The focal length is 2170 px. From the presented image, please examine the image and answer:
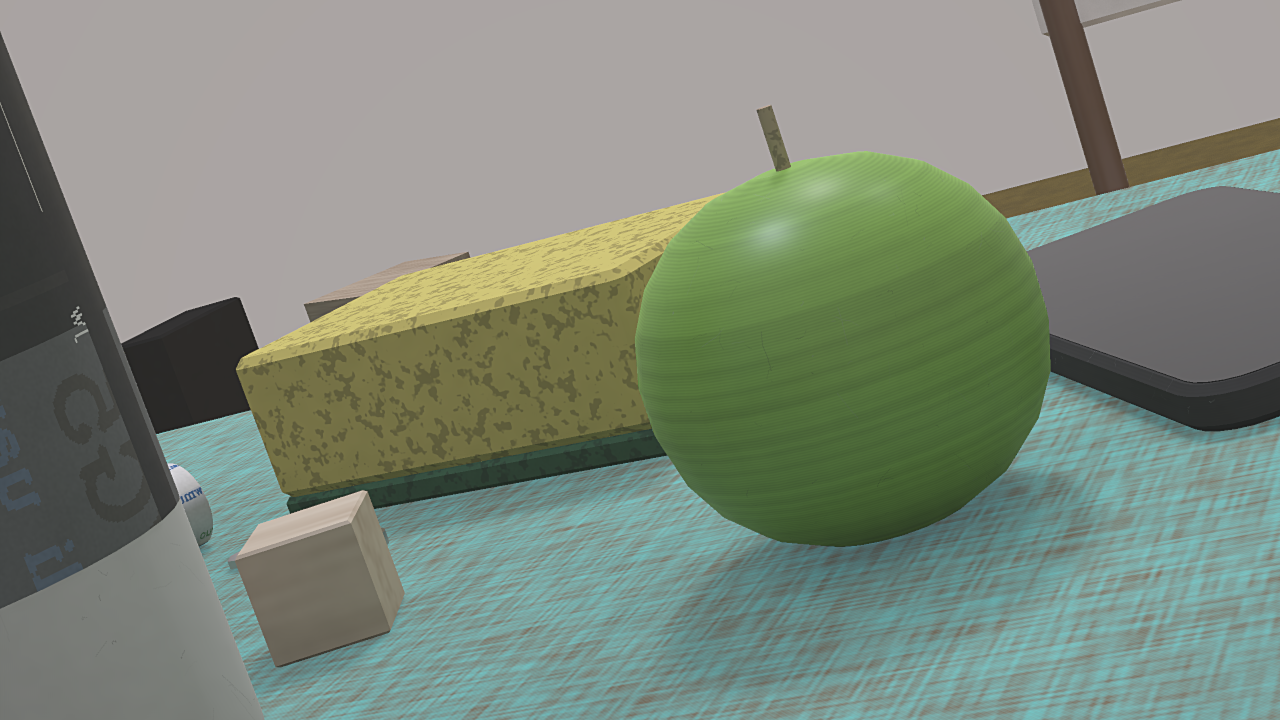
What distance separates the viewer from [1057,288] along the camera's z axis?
0.441 metres

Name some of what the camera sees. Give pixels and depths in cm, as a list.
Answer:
- phone (1173, 307): 39.4 cm
- sponge (468, 372): 46.5 cm

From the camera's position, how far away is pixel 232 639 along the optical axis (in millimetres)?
357

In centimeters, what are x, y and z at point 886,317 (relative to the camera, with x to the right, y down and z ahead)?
(3.6, -0.6, 31.4)

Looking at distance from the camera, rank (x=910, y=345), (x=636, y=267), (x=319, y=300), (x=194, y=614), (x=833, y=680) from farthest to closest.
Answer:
1. (x=319, y=300)
2. (x=636, y=267)
3. (x=194, y=614)
4. (x=910, y=345)
5. (x=833, y=680)

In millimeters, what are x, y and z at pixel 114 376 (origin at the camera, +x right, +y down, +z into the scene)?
(-82, 3, 340)

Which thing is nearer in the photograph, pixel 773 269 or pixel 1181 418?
pixel 773 269

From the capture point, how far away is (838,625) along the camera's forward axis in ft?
1.028

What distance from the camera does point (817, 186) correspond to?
0.327 meters

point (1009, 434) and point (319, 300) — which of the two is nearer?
point (1009, 434)

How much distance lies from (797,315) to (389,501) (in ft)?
0.633

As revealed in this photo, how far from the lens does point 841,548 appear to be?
0.348 m

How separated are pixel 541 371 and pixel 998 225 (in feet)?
0.480

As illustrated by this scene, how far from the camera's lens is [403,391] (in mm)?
475

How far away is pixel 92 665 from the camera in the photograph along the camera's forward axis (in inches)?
12.74

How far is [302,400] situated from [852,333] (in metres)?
0.206

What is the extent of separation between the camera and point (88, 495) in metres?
0.326

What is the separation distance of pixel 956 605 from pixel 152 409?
2.858m
